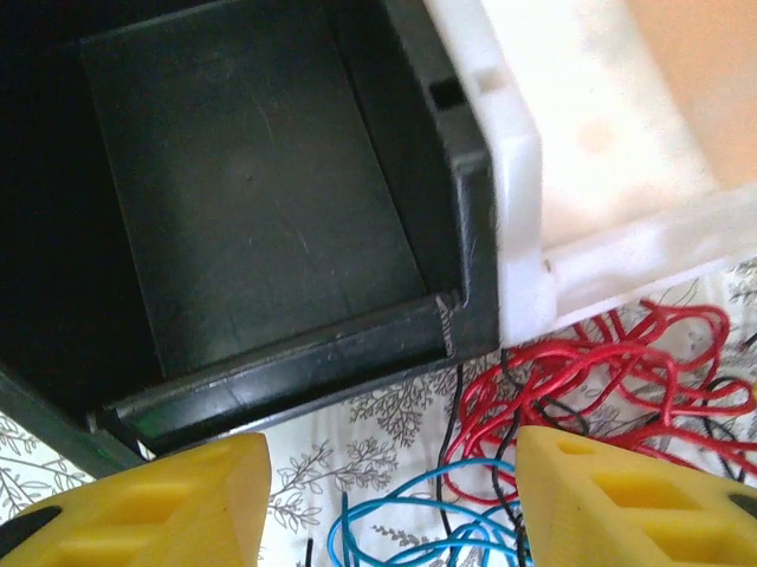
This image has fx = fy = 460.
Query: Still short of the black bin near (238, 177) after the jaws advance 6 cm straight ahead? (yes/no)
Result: yes
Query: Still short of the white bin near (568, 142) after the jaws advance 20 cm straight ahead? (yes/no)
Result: no
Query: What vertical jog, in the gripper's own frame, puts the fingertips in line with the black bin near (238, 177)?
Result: 3.2 cm up
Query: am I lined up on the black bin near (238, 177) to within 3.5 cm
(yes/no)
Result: no
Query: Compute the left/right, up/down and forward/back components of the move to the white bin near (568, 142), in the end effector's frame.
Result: 7.0 cm right, 4.4 cm up, 11.6 cm forward
